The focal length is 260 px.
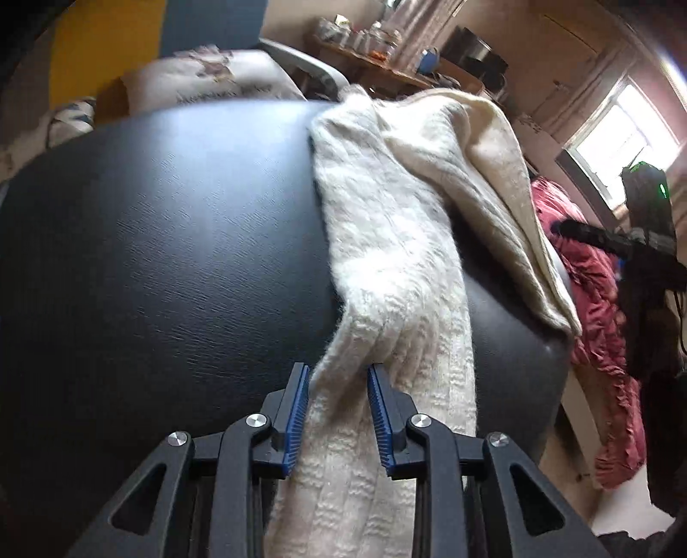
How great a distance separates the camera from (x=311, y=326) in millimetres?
145

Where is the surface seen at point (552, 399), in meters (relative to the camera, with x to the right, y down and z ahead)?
(0.233, 0.111, 0.201)

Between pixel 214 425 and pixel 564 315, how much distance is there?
1.268 feet

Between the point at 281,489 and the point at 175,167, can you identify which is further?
the point at 175,167

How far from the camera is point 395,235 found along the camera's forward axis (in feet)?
0.569

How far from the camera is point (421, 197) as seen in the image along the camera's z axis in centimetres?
21.0

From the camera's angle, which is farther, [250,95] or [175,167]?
[250,95]

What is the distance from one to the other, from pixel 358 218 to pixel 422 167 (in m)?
0.112

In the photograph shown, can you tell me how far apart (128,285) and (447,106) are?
1.302ft

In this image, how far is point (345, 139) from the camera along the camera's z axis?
0.723 feet

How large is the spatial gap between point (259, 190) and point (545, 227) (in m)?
0.935

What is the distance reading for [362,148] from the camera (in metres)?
0.219

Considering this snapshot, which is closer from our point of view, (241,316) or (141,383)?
(141,383)

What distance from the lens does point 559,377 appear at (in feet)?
0.717

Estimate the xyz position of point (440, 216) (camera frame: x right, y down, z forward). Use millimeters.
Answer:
(87, -70, 209)

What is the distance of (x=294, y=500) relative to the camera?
9.0 cm

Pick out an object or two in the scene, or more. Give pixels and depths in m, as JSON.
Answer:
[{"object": "black table", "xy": [172, 236], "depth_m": 0.139}]

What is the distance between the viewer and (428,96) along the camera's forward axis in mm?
298
